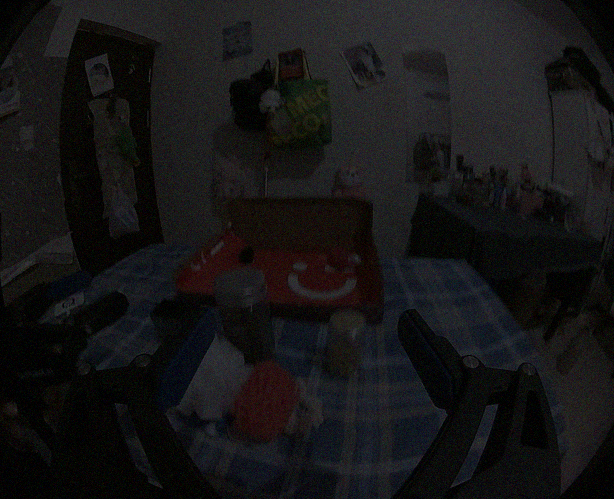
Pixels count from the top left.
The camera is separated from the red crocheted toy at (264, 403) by 15.7 cm.
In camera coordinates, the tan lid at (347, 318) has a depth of 24.7 cm.
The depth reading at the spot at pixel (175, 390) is 6.3 cm.
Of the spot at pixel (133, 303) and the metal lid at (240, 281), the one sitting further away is the spot at pixel (133, 303).
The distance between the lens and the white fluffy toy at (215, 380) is 17.7 cm.
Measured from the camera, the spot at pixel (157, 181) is 150.1 cm away.
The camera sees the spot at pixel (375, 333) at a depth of 32.1 cm.
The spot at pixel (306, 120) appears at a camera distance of 104.4 cm.
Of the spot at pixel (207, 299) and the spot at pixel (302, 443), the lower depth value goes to the spot at pixel (302, 443).
